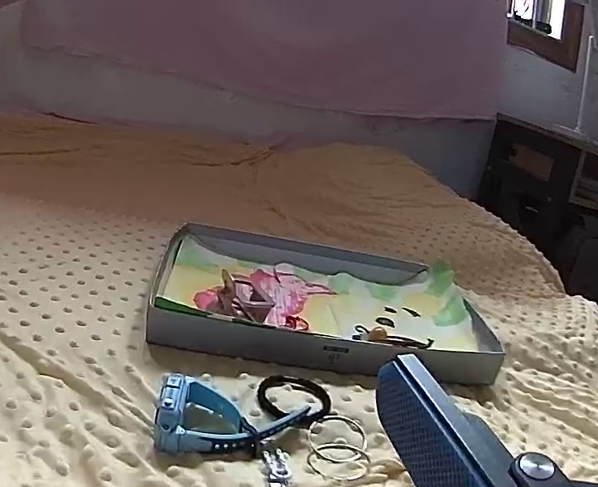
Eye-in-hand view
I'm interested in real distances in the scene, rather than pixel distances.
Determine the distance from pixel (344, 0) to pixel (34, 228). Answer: 1041 millimeters.
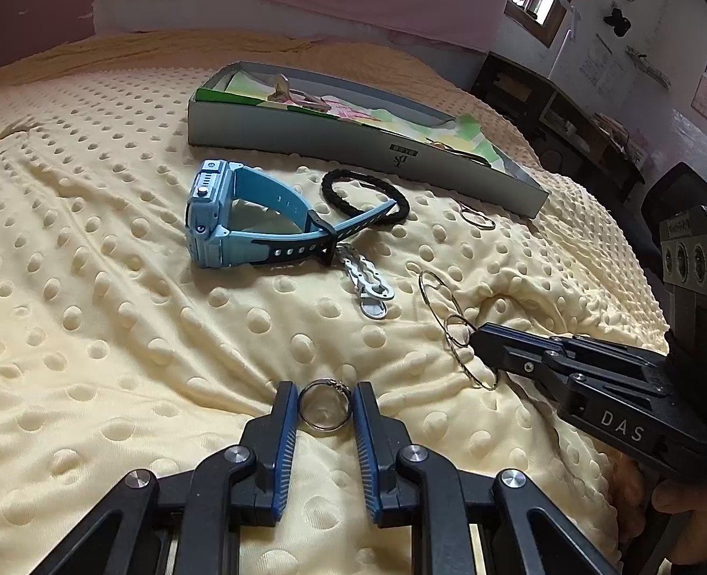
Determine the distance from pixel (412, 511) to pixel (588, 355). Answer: 154 millimeters.
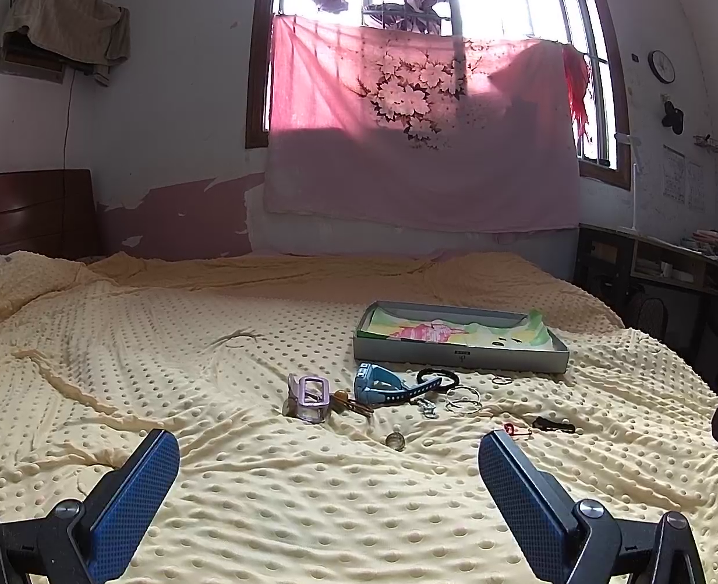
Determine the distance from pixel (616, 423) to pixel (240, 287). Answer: 1095 millimeters.
